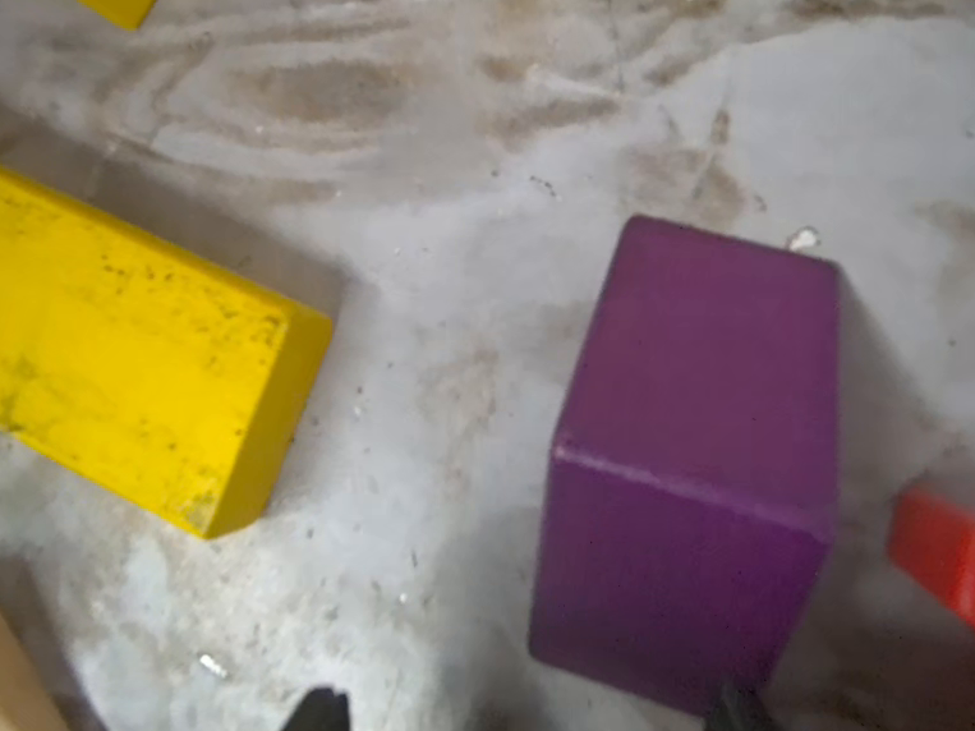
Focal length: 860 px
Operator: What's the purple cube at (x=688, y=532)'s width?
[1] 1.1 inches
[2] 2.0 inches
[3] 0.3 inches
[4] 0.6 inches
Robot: [1] 1.1 inches
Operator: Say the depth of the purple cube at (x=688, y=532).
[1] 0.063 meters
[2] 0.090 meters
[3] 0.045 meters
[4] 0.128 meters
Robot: [2] 0.090 meters
